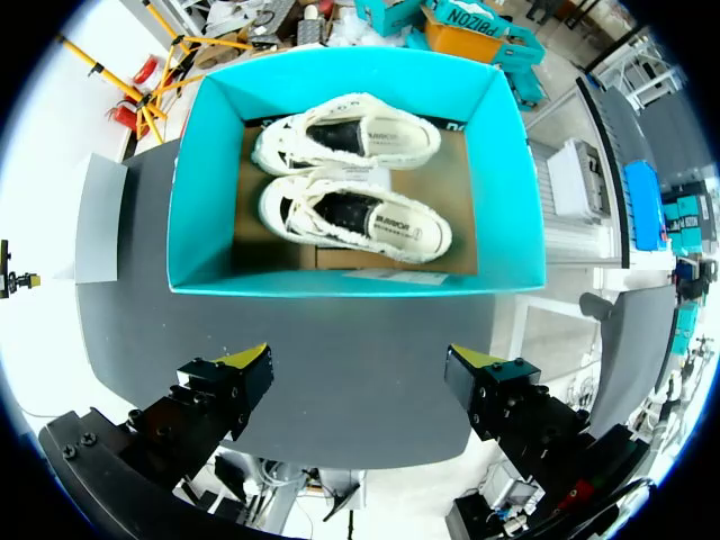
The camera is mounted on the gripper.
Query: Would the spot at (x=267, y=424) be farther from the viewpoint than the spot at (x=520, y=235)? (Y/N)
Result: Y
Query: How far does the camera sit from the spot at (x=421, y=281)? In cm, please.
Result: Around 24.2 cm.
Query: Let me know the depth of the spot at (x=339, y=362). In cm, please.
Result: Depth: 35.1 cm.
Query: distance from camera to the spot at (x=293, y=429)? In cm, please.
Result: Somewhere near 35.1 cm.
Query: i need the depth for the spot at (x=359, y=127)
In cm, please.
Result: Depth: 25.2 cm.
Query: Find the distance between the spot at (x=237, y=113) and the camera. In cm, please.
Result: Roughly 28.5 cm from the viewpoint.
